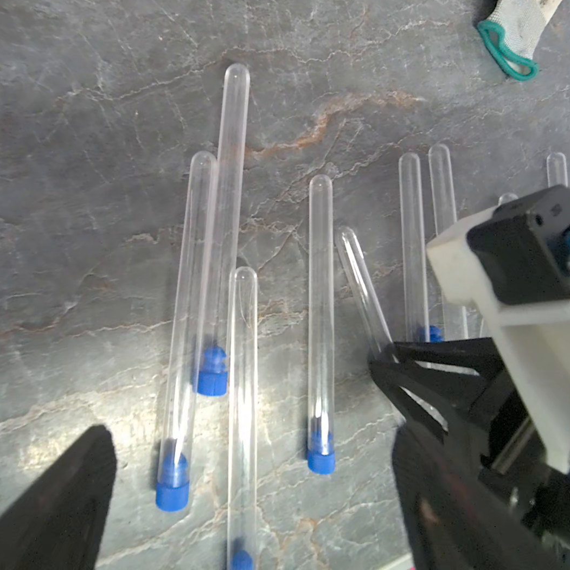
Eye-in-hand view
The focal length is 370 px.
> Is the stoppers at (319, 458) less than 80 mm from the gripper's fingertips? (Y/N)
N
